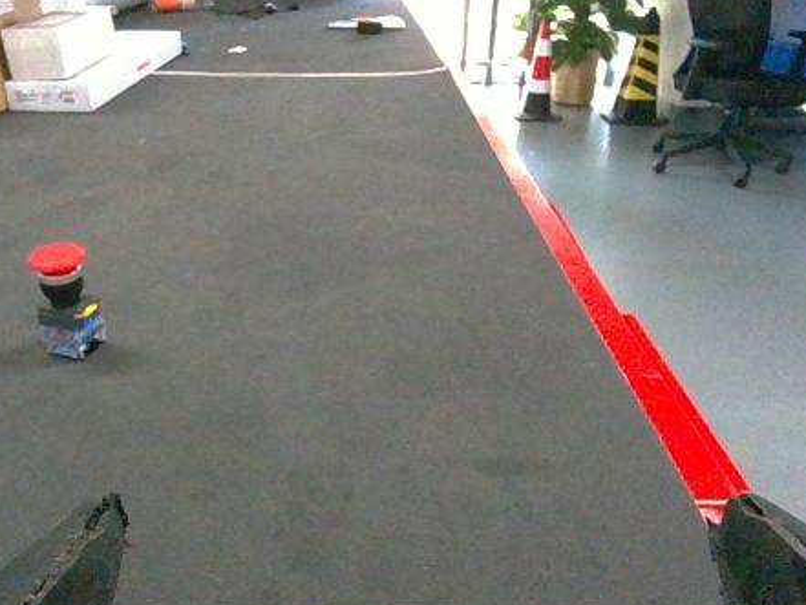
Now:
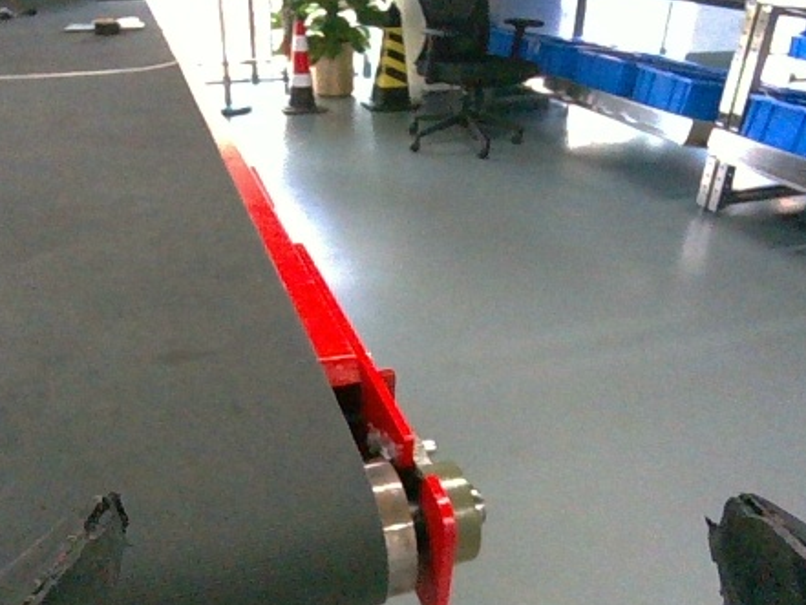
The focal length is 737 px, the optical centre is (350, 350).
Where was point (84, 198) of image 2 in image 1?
[367, 224]
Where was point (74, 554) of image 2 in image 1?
on the gripper
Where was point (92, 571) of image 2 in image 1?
on the gripper
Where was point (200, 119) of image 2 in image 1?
[481, 135]
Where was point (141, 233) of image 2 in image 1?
[435, 276]
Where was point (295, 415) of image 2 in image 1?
[679, 592]
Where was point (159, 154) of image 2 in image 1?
[442, 177]
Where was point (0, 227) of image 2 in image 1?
[282, 250]
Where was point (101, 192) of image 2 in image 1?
[384, 218]
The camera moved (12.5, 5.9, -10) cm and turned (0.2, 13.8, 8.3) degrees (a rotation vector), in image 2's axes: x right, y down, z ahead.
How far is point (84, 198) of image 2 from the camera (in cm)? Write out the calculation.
Match in image 1: (367, 224)
Lens distortion: small
With the camera's turn undone = (367, 224) rotated by (-0.2, -13.8, -8.3) degrees = (169, 235)
Parallax in x = 169 - 84 = 85 px
Pixels from centre = 169 - 350 = -181 px
Depth = (focal length * move right - pixels from centre * move ahead) / parallax = (737 * 12.5 - (-181) * (-10)) / 85 = (9212.5 - 1810) / 85 = 7402.5 / 85 = 87.1 cm
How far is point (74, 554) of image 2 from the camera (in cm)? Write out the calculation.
Match in image 1: it moves with the camera, so can't triangulate
Estimated depth: about 8.4 cm
